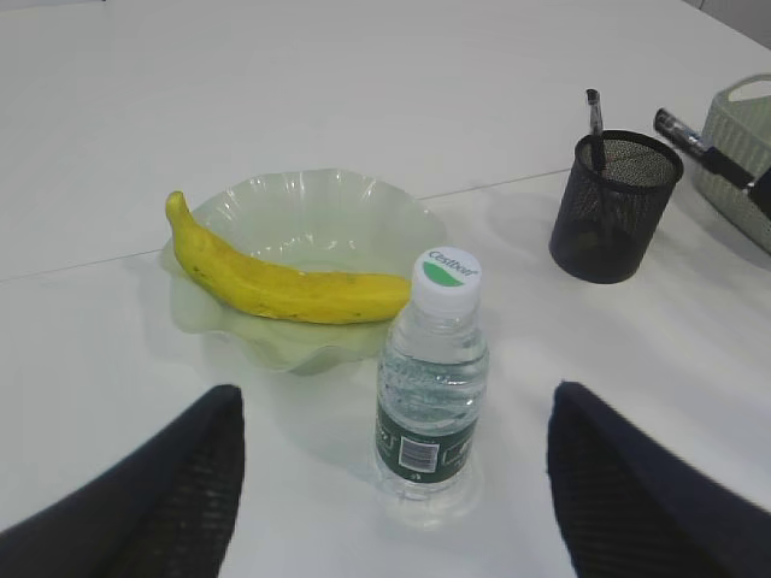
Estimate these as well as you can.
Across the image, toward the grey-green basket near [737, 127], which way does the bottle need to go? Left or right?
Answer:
right
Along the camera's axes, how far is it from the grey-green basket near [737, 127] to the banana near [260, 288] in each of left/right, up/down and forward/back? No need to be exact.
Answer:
left: 42 cm, then down: 15 cm, then back: 10 cm
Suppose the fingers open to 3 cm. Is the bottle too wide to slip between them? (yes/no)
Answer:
yes
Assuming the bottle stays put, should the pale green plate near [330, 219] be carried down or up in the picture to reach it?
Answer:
down
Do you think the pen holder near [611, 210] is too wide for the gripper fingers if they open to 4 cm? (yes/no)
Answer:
yes
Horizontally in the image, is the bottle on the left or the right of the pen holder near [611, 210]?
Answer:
left
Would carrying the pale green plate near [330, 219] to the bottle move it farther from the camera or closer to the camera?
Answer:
closer
